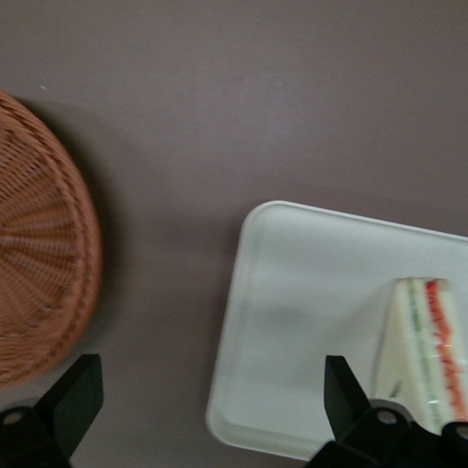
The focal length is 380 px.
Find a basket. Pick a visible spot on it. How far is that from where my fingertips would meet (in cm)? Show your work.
Where the fingertips would meet: at (216, 360), depth ~ 16.3 cm
Basket: at (15, 241), depth ~ 36.9 cm
Forward = object depth - fingertip depth = 36.9 - 16.3 = 20.6 cm
Right of the fingertips ~ -21.3 cm
Down from the fingertips ~ -5.0 cm
Distance = sqrt(forward**2 + right**2 + down**2) = sqrt(20.6**2 + (-21.3)**2 + (-5.0)**2) = 30.1 cm
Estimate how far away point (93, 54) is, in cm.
34.3
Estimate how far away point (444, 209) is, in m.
0.351
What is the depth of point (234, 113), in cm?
34.6
